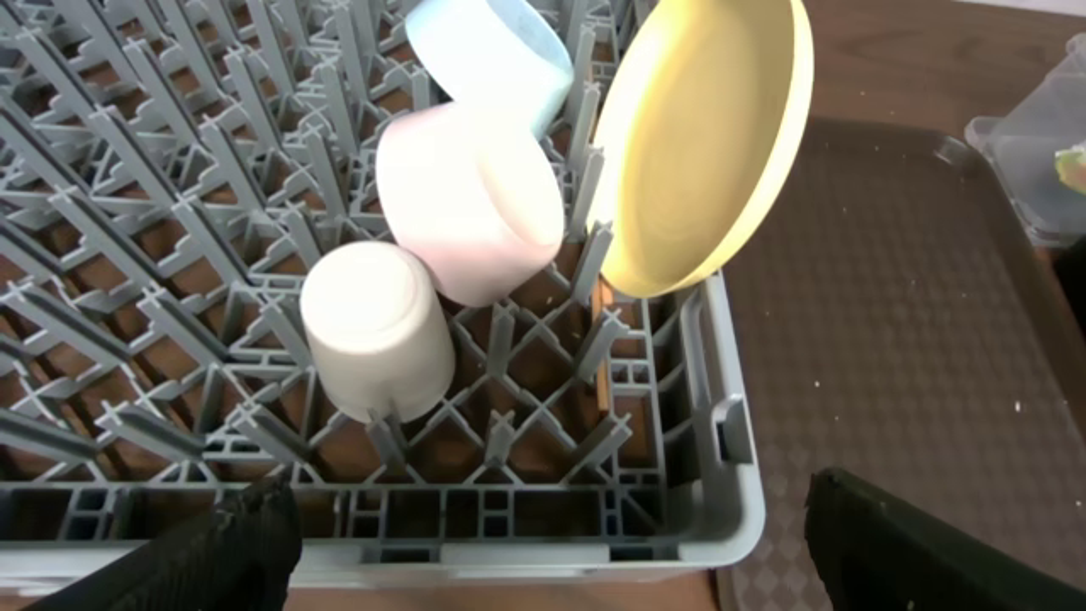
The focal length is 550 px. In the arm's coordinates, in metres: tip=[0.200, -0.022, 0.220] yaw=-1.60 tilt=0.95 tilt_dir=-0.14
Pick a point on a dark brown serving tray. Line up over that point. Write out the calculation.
Dark brown serving tray: pixel (913, 353)
Where the gripper would land: (489, 553)
Gap right in the picture: about 0.302 m
Gap up in the picture: about 0.138 m
Picture right, in the arm's axes = (cos(yaw), sin(yaw)) = (cos(-1.60), sin(-1.60)) = (-0.029, -1.000)
Picture up, in the arm's axes = (-sin(yaw), cos(yaw)) = (1.000, -0.029)
Move = gap right * picture right + gap up * picture up = 0.302 * (-0.029, -1.000) + 0.138 * (1.000, -0.029) = (0.129, -0.306) m
Target = tip + move = (0.200, -0.022) + (0.129, -0.306) = (0.329, -0.328) m
Distance to move = sqrt(0.129^2 + (-0.306)^2) = 0.332 m
Already lined up (within 0.02 m)? 0.332 >= 0.02, so no
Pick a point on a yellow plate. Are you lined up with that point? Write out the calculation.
Yellow plate: pixel (703, 117)
Where the gripper would land: (489, 553)
Gap right in the picture: about 0.108 m
Gap up in the picture: about 0.227 m
Picture right, in the arm's axes = (cos(yaw), sin(yaw)) = (cos(-1.60), sin(-1.60)) = (-0.029, -1.000)
Picture up, in the arm's axes = (-sin(yaw), cos(yaw)) = (1.000, -0.029)
Move = gap right * picture right + gap up * picture up = 0.108 * (-0.029, -1.000) + 0.227 * (1.000, -0.029) = (0.224, -0.115) m
Target = tip + move = (0.200, -0.022) + (0.224, -0.115) = (0.424, -0.137) m
Distance to move = sqrt(0.224^2 + (-0.115)^2) = 0.252 m
Lined up (within 0.02 m)? 0.252 >= 0.02, so no
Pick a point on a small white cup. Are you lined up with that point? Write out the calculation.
Small white cup: pixel (370, 308)
Where the gripper would land: (489, 553)
Gap right in the picture: about -0.059 m
Gap up in the picture: about 0.097 m
Picture right, in the arm's axes = (cos(yaw), sin(yaw)) = (cos(-1.60), sin(-1.60)) = (-0.029, -1.000)
Picture up, in the arm's axes = (-sin(yaw), cos(yaw)) = (1.000, -0.029)
Move = gap right * picture right + gap up * picture up = -0.059 * (-0.029, -1.000) + 0.097 * (1.000, -0.029) = (0.099, 0.056) m
Target = tip + move = (0.200, -0.022) + (0.099, 0.056) = (0.299, 0.034) m
Distance to move = sqrt(0.099^2 + 0.056^2) = 0.114 m
Lined up (within 0.02 m)? 0.114 >= 0.02, so no
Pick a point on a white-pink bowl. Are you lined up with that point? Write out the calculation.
White-pink bowl: pixel (469, 192)
Where the gripper would land: (489, 553)
Gap right in the picture: about -0.020 m
Gap up in the picture: about 0.158 m
Picture right, in the arm's axes = (cos(yaw), sin(yaw)) = (cos(-1.60), sin(-1.60)) = (-0.029, -1.000)
Picture up, in the arm's axes = (-sin(yaw), cos(yaw)) = (1.000, -0.029)
Move = gap right * picture right + gap up * picture up = -0.020 * (-0.029, -1.000) + 0.158 * (1.000, -0.029) = (0.159, 0.015) m
Target = tip + move = (0.200, -0.022) + (0.159, 0.015) = (0.359, -0.007) m
Distance to move = sqrt(0.159^2 + 0.015^2) = 0.160 m
Lined up (within 0.02 m)? 0.160 >= 0.02, so no
